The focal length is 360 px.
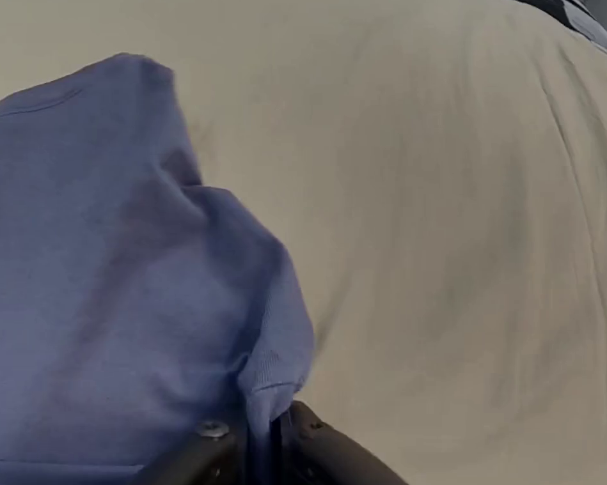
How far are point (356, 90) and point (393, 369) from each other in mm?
165

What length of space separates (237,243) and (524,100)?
10.55 inches

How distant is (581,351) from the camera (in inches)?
5.49

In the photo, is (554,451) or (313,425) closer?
(313,425)

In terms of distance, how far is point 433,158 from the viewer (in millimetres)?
188

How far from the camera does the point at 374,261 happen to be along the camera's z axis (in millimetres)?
148

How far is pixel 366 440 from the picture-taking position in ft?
0.364

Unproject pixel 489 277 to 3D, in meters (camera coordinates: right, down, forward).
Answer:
(0.086, 0.016, 0.153)

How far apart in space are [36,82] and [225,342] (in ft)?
0.718

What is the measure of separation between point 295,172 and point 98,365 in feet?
0.385

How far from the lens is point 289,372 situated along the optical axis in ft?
0.338

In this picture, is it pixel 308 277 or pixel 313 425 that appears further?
pixel 308 277

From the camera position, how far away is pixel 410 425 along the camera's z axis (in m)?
0.115

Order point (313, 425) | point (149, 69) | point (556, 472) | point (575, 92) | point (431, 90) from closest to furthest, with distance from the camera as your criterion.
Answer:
point (313, 425) → point (556, 472) → point (149, 69) → point (431, 90) → point (575, 92)

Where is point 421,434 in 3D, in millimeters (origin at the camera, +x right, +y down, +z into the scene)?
(43, 68, 114)

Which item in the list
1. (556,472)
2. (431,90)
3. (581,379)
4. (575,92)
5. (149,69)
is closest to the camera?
(556,472)

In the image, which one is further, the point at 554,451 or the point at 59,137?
the point at 59,137

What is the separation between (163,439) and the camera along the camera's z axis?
0.104 meters

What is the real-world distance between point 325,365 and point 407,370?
0.031m

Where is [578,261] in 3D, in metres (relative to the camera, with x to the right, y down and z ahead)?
(0.156, 0.010, 0.169)

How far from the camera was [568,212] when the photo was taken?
0.617 feet

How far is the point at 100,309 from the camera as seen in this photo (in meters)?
0.115
